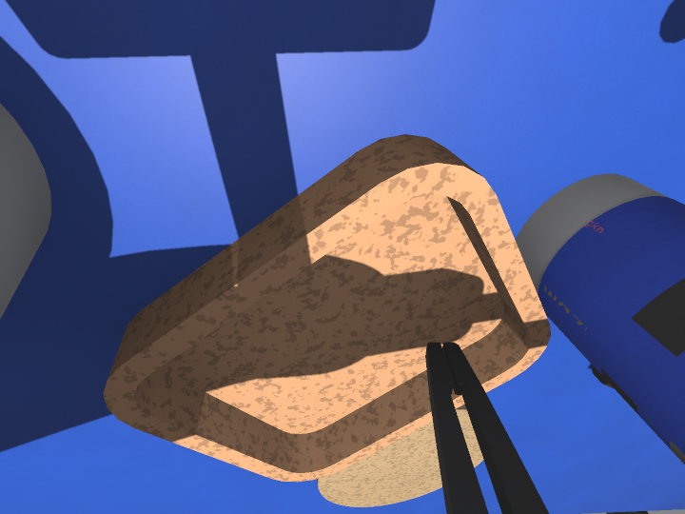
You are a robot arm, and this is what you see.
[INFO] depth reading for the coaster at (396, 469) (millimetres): 186
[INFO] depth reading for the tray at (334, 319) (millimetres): 113
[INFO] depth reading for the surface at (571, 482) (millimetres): 276
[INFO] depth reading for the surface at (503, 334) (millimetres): 129
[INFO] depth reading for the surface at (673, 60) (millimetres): 89
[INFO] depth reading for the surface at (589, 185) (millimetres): 102
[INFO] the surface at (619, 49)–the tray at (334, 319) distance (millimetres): 100
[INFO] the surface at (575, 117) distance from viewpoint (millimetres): 92
